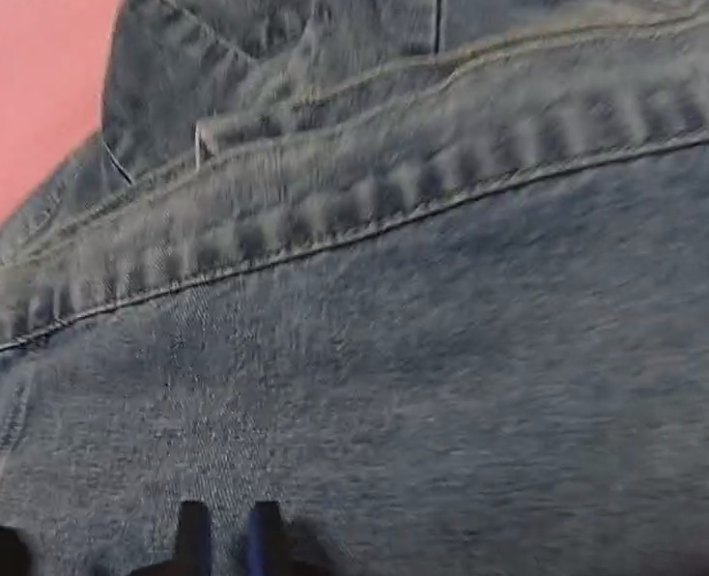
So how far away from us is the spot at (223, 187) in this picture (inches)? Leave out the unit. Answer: 7.6
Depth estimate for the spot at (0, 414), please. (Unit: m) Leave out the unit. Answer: 0.207
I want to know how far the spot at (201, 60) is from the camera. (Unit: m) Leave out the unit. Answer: 0.218
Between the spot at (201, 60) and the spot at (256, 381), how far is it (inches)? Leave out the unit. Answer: 5.2
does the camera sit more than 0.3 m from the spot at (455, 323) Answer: no
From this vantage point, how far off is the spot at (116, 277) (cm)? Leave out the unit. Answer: 20.2
